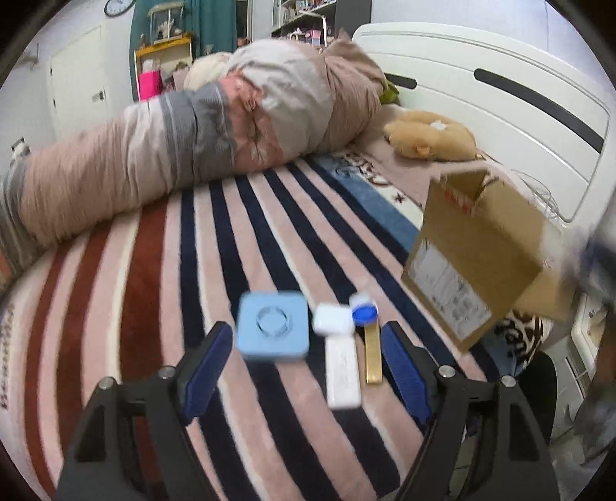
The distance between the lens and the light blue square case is 26.0 cm.
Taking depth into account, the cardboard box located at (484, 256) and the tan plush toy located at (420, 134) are 42.1 cm apart.
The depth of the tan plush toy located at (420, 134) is 46.6 cm.
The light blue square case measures 8.1 cm across.
